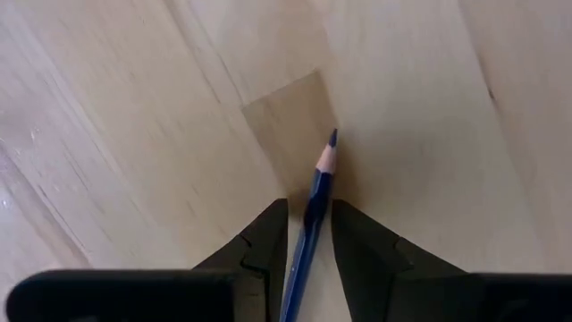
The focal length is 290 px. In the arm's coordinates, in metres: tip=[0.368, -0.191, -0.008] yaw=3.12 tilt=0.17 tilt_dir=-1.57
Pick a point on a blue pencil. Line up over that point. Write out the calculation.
Blue pencil: at (315, 193)
Where the gripper would land: (314, 213)
Gap right in the image: about 0.001 m
Gap up in the image: about 0.008 m
Image right, in the arm's axes = (cos(yaw), sin(yaw)) = (cos(3.12), sin(3.12)) = (-1.000, 0.022)
Image up, in the arm's axes = (-sin(yaw), cos(yaw)) = (-0.022, -1.000)
Move = gap right * image right + gap up * image up = 0.001 * (-1.000, 0.022) + 0.008 * (-0.022, -1.000) = (-0.001, -0.008) m
New position = tip + move = (0.368, -0.191) + (-0.001, -0.008) = (0.367, -0.199) m
Length of the move = sqrt((-0.001)^2 + (-0.008)^2) = 0.008 m
Lined up already (within 0.02 m)? 0.008 < 0.02, so yes
